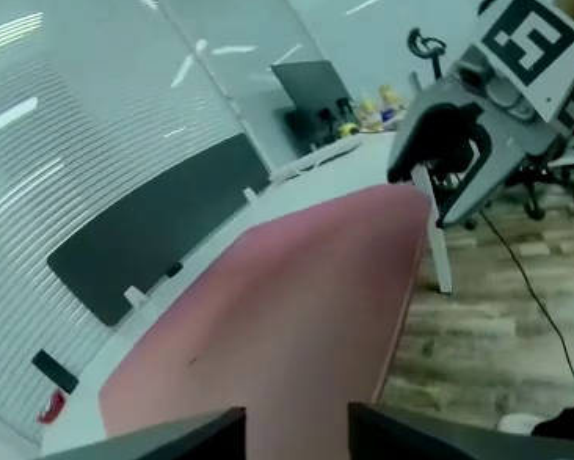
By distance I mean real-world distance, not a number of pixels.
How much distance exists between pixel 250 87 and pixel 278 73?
0.153m

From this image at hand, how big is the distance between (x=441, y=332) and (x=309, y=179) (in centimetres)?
81.6

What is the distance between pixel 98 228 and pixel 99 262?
0.087m

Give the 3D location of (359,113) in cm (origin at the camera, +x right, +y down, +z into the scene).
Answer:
(34.9, -58.3, 114.5)

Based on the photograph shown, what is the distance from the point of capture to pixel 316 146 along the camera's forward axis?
128.9 cm

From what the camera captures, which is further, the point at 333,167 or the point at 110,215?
the point at 333,167

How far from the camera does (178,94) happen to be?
80.8cm

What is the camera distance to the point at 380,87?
3.891 feet

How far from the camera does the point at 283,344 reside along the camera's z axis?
0.456 ft

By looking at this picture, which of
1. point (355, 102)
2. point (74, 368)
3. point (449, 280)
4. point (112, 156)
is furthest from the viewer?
point (355, 102)

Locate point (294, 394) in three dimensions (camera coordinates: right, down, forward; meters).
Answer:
(0.004, 0.100, 0.122)

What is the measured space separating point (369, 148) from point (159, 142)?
642mm

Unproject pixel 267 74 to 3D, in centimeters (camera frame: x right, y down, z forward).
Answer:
(-10.0, -82.0, 120.1)

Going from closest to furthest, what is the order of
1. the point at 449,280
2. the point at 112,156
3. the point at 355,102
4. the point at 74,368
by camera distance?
1. the point at 74,368
2. the point at 112,156
3. the point at 449,280
4. the point at 355,102

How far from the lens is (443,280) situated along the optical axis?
0.972 metres

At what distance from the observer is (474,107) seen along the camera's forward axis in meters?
0.170

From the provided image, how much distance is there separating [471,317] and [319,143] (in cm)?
112.9

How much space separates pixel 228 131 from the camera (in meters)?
0.942

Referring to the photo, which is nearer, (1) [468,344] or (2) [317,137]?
(1) [468,344]

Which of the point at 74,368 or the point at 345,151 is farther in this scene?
the point at 345,151

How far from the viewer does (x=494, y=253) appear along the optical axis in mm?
1023

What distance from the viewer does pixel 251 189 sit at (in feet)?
3.001

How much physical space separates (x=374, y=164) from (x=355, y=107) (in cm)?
89.8
